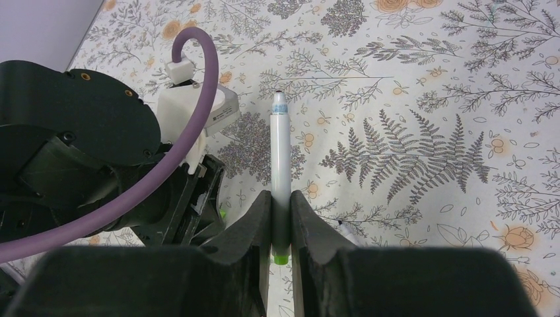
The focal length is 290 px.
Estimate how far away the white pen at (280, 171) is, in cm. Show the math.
Physical size ≈ 7.9 cm
Opposite edges: (280, 91), (281, 264)
Size in pixels = √((281 - 280)² + (264 - 91)²) = 173 px
Distance = focal length × physical size / size in pixels = 290 × 7.9 / 173 = 13.2 cm
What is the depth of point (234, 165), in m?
0.36
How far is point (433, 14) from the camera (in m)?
0.32
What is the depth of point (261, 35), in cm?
40.8
